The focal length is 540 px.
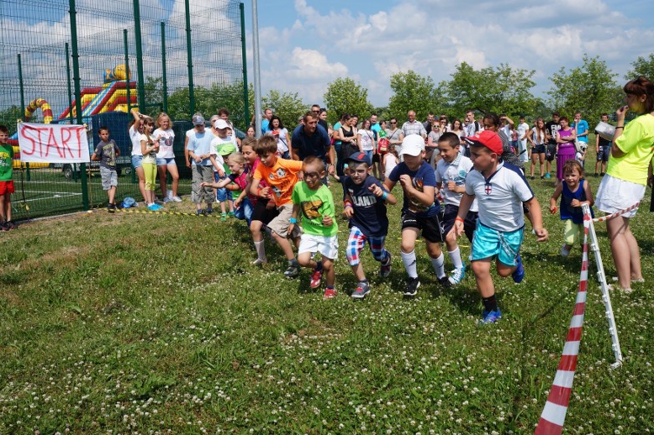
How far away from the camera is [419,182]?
638cm

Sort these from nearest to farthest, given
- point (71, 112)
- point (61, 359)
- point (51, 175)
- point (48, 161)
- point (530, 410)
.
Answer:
point (530, 410) < point (61, 359) < point (48, 161) < point (71, 112) < point (51, 175)

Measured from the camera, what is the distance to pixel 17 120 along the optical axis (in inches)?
450

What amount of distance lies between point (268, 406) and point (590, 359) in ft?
9.26

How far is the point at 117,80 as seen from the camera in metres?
15.4

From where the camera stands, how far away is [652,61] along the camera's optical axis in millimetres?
55797

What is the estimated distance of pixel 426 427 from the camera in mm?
3903

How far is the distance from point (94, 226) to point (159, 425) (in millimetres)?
7496

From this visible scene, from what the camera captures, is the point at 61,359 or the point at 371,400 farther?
the point at 61,359

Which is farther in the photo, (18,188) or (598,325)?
(18,188)

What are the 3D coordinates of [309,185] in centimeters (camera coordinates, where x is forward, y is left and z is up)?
(640, 21, 38)

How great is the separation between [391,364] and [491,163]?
222 centimetres

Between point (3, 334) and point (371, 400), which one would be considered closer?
point (371, 400)

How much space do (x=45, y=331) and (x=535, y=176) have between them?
20.4 meters

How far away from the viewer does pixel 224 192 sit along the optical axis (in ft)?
37.2

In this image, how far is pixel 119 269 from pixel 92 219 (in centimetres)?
429

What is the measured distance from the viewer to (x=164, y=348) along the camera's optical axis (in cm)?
525

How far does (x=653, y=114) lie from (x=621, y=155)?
564 mm

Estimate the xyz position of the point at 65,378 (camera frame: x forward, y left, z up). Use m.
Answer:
(4.80, 2.35, -1.44)

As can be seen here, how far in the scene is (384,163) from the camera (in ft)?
47.6

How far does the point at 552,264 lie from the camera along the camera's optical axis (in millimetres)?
7762

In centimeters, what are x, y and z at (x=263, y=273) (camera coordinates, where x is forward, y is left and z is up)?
(767, 91, -80)

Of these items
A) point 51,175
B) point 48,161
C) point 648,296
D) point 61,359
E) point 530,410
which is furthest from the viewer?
point 51,175
